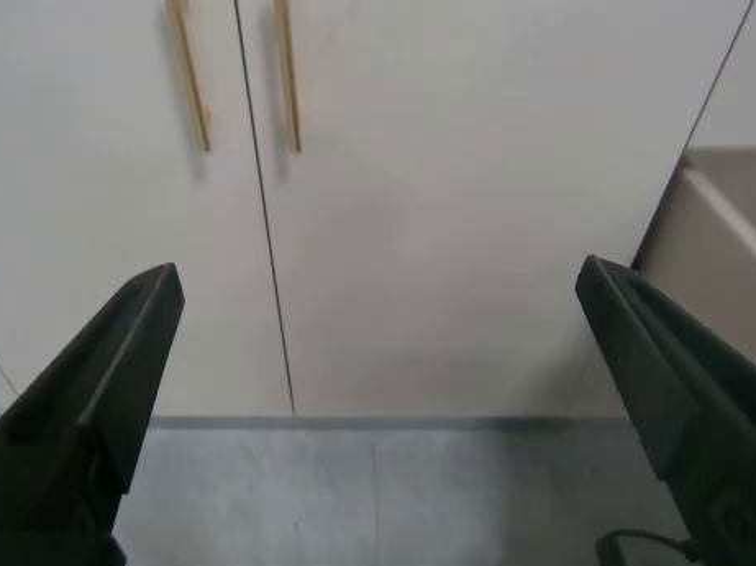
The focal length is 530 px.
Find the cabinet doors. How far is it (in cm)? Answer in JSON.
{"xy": [443, 196], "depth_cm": 54.4}
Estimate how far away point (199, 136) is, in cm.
46.7
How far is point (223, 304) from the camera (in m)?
0.65
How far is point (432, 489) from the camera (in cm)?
87.9
